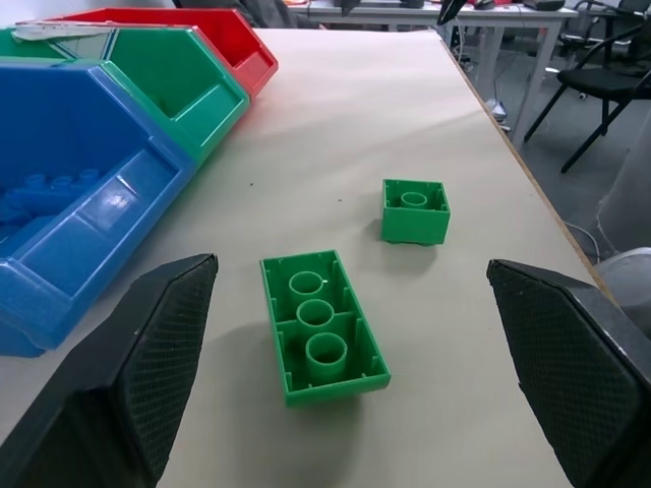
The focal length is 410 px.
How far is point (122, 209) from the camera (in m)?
0.154
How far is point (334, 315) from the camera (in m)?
0.129
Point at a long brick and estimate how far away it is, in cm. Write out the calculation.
Position in the image: (322, 327)
Edges: (273, 333), (364, 316)
Size in the image = √((364 - 273)² + (333 - 316)²) = 93 px
Actual size ≈ 2.9 cm
Depth = focal length · actual size / size in the image = 410 · 2.9 / 93 = 12.8 cm
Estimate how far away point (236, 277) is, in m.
0.183
